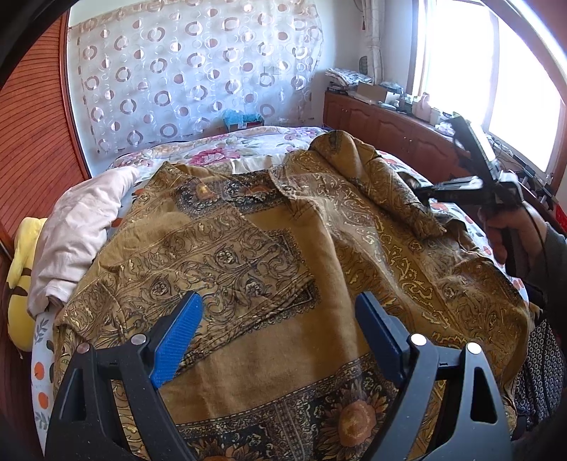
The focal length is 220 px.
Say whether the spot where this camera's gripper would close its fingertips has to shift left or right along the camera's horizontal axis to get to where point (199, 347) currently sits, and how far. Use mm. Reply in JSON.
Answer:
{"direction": "left", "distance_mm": 56}

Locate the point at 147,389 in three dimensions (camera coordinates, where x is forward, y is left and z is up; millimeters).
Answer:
(44, 38, -44)

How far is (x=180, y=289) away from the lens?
0.538 ft

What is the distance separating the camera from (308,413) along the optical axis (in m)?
0.10

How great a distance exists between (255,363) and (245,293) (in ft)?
0.20

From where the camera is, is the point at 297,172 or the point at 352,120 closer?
the point at 297,172

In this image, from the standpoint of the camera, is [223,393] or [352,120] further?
[352,120]

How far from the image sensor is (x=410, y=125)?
1.12m

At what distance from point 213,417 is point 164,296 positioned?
0.336ft

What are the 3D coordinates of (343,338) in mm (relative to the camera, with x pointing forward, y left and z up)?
(139, -46, -70)

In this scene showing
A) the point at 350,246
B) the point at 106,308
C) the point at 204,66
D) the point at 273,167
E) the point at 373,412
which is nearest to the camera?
the point at 373,412

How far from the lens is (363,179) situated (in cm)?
29.8

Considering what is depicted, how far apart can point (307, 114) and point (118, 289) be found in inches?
86.37

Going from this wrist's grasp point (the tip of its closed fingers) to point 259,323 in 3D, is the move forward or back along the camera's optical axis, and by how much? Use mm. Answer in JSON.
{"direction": "forward", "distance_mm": 29}

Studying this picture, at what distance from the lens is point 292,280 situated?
0.18 metres

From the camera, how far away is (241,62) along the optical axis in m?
1.38

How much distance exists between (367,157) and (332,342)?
0.28 meters

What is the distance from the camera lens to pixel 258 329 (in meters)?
0.15

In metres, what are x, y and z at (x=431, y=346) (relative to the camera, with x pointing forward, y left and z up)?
(0.059, -0.057, -0.040)

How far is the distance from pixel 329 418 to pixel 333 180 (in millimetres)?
297

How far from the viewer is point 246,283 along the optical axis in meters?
0.18

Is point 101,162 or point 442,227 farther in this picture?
point 101,162

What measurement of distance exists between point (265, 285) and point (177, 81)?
1.90 meters

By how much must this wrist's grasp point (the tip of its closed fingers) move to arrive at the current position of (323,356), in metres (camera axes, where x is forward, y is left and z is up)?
(0.004, -0.031, -0.047)

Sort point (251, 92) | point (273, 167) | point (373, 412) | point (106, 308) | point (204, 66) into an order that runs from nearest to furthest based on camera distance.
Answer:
1. point (373, 412)
2. point (106, 308)
3. point (273, 167)
4. point (204, 66)
5. point (251, 92)

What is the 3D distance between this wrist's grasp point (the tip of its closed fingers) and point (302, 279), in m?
0.06

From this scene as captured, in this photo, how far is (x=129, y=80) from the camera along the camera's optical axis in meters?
1.09
